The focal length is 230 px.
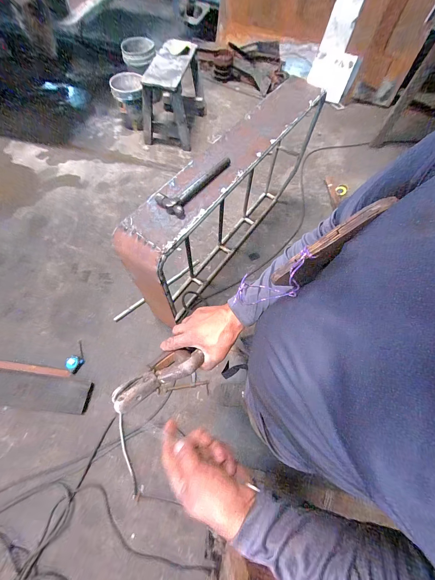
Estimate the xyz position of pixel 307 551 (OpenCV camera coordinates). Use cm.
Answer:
(10.1, 29.2, 26.0)

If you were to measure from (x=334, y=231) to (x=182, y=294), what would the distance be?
1347 millimetres

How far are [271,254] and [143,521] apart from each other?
1.64m

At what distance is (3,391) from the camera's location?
121.7 centimetres

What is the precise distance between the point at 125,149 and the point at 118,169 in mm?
287

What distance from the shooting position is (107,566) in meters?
1.00

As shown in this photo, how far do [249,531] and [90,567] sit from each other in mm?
1281

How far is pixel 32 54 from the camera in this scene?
1.78 meters

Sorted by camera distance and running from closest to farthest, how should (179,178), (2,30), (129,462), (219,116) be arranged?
(179,178) < (129,462) < (2,30) < (219,116)

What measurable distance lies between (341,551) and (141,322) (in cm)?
132.0

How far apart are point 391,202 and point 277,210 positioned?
1743 millimetres

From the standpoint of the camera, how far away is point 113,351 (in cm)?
138.4

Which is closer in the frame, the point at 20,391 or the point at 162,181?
the point at 20,391

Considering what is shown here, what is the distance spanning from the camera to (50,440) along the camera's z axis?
1159mm

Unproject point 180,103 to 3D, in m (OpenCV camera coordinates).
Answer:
(-0.328, -1.636, 2.044)

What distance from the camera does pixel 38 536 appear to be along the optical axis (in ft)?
3.27

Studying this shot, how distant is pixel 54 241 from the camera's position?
1.68 m

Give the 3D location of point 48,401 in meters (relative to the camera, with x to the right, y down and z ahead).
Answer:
(-0.883, 0.586, 1.223)

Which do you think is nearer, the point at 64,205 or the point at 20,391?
the point at 20,391

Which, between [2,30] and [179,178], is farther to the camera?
[2,30]

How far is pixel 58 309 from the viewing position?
1421 mm

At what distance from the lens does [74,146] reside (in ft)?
6.65

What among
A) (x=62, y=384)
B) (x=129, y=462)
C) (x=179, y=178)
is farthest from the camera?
(x=62, y=384)
